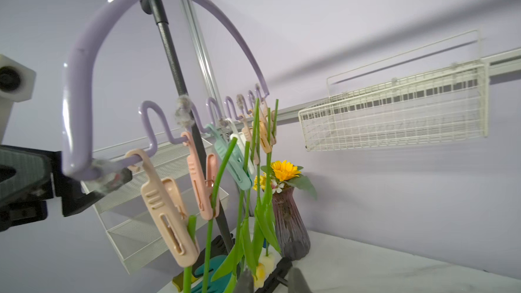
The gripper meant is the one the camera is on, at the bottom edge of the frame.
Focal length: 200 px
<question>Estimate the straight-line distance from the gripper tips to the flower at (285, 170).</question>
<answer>15.7 inches</answer>
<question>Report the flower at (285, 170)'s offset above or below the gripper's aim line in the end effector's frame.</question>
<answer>down: 5.4 inches</answer>
